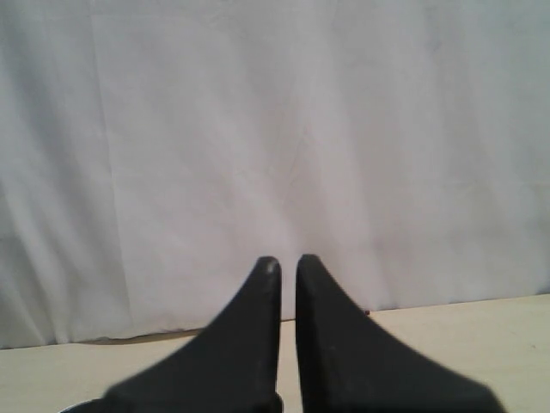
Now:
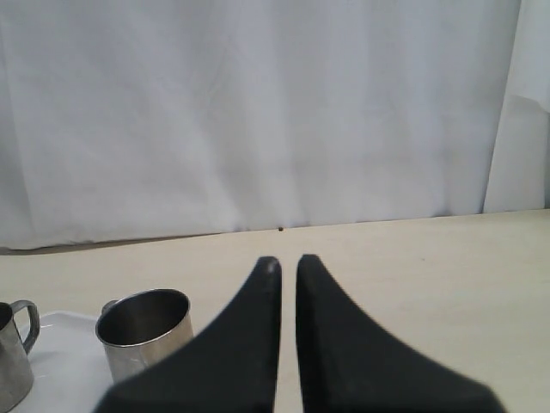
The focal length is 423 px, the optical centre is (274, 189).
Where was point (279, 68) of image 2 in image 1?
[353, 152]
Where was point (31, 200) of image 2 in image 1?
[130, 291]
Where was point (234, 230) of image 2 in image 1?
hidden
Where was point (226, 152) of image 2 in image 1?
[306, 236]
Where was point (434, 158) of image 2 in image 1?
[529, 231]
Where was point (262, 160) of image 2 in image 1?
[342, 241]
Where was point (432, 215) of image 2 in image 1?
[536, 293]
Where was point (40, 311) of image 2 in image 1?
hidden
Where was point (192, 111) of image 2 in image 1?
[272, 199]
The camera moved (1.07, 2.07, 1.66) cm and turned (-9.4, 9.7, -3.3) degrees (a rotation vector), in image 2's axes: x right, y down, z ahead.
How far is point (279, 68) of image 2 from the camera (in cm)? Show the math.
Match in image 1: (353, 152)
Lens distortion: small
With the camera's turn undone = (353, 152) rotated by (9.4, -9.7, 3.3) degrees = (286, 84)
Shift in y = 84 − 68 = 16 px
Pixels from centre = 84 − 189 = -105 px
Depth = (focal length × move down − pixels from centre × move ahead) ÷ shift = (423 × 2.07 − (-105) × 1.66) ÷ 16 = (875.61 − (-174.3)) ÷ 16 = 1049.91 ÷ 16 = 65.6 cm
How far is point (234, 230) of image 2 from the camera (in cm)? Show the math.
Match in image 1: hidden, so can't triangulate
Depth ≈ 73.7 cm
